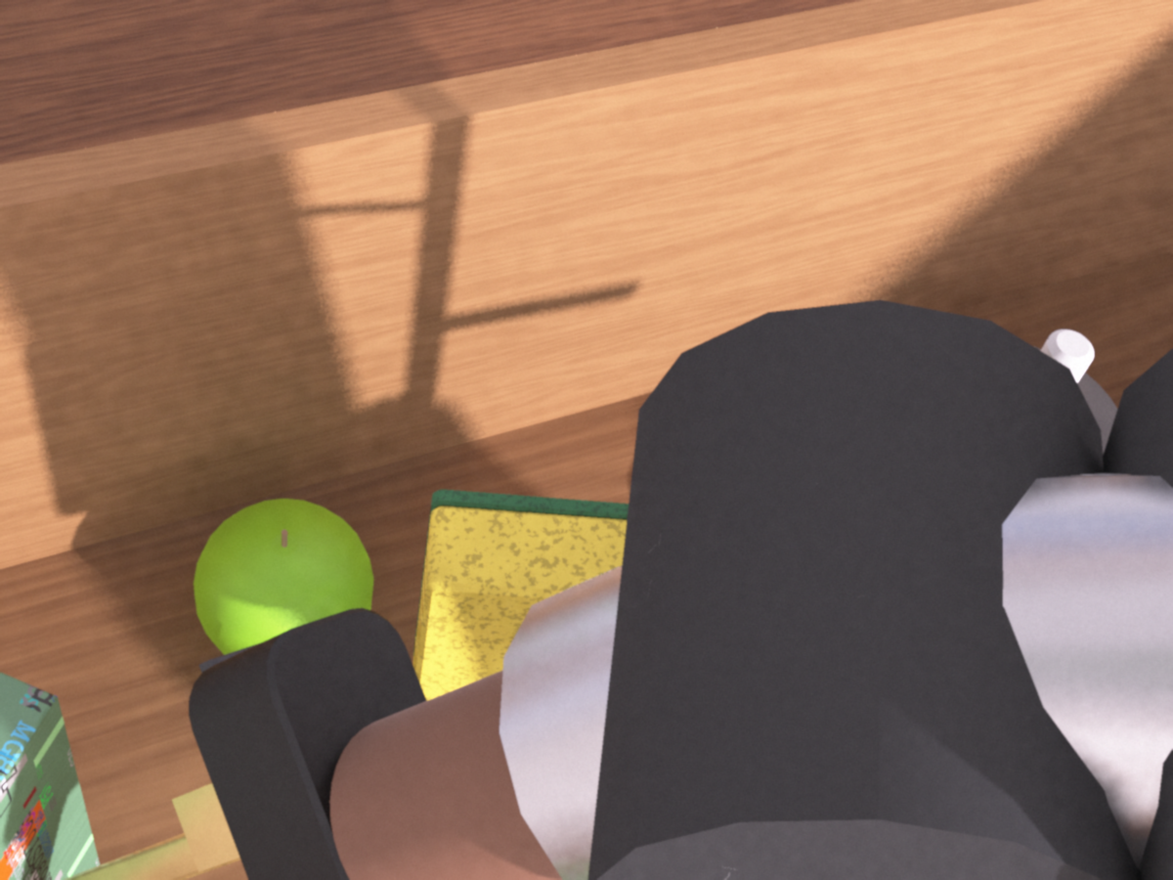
(1) Please report the distance between the lens and point (383,109).
Solution: Around 0.624 meters.
(2) Tell me the distance from the viewpoint to point (154,855).
Solution: Around 0.495 meters.
(3) At what distance from the camera does point (852,701) appear?
Solution: Around 0.299 meters.
(4) What's the distance to point (137,201) from the camera position?
Solution: Around 0.595 meters.
